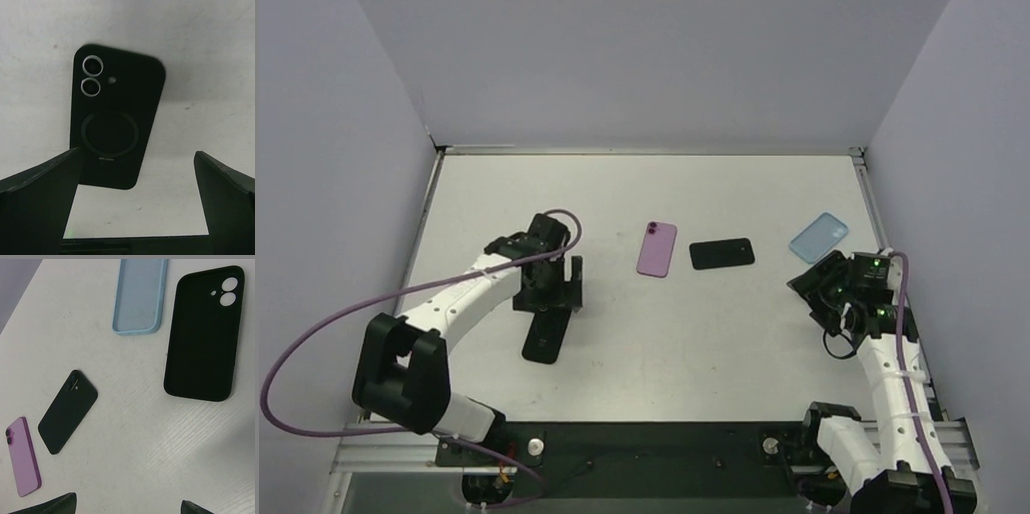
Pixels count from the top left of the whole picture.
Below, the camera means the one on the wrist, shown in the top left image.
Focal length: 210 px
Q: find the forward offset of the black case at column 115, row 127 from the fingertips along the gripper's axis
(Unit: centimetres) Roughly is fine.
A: Roughly 5 cm ahead of the tips.
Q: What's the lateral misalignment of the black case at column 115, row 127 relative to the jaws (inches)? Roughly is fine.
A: 1 in left.
